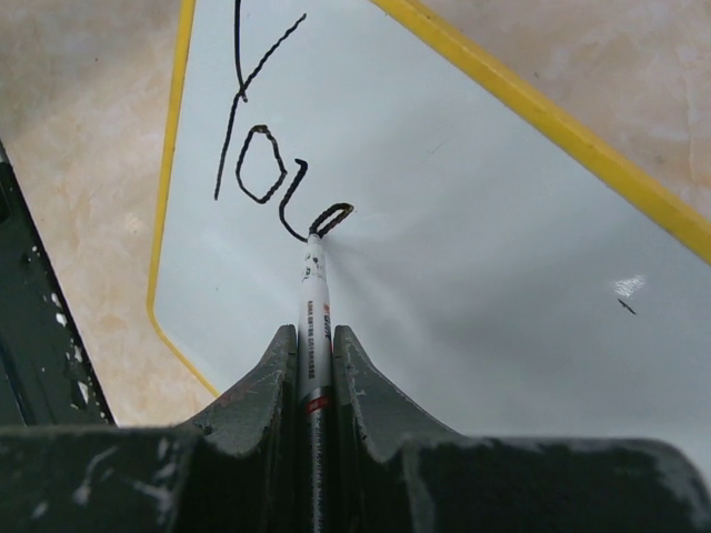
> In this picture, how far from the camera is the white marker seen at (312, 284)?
15.6 centimeters
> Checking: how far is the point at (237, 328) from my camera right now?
26.1 centimeters
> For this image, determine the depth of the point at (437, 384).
19.3 centimeters
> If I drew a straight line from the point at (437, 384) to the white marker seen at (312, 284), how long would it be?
7.2 centimeters
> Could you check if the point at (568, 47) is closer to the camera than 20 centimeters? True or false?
false
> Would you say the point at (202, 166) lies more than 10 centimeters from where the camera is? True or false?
true
